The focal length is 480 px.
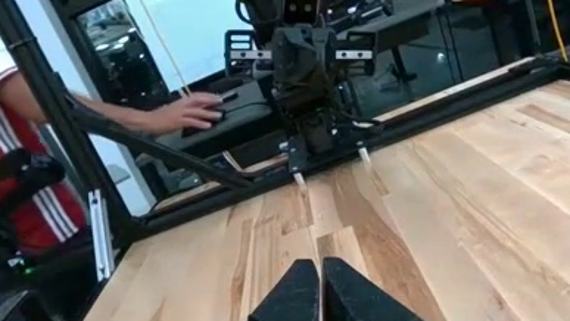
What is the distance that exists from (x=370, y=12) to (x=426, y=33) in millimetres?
138

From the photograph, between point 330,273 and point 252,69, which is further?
point 252,69

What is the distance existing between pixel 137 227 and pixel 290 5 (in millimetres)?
446

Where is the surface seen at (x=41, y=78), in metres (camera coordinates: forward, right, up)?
(0.717, -0.366, 0.123)

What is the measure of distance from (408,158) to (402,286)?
298 millimetres

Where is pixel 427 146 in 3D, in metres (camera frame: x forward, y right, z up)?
(0.689, 0.203, 0.019)

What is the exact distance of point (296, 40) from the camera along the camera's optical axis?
555 mm

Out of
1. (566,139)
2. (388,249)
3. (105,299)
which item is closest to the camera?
(388,249)

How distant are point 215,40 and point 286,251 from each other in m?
3.032

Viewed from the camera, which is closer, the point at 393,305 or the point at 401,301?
the point at 393,305

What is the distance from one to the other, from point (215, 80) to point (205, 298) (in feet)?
10.062

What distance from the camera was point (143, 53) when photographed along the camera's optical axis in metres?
3.616

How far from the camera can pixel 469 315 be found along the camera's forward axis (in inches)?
13.53

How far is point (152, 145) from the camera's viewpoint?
76.0cm

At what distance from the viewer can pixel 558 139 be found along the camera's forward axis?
550mm

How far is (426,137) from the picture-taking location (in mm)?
723

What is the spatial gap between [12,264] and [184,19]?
2754 mm

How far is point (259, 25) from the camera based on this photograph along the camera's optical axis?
648 millimetres

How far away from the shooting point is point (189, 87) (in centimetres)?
347.7

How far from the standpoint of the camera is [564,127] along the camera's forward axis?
573mm

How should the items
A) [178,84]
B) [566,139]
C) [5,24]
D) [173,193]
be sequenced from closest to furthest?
[566,139] < [5,24] < [173,193] < [178,84]

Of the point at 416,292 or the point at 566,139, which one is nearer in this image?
the point at 416,292

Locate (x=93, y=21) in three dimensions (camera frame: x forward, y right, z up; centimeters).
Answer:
(368.2, -146.2, 105.8)
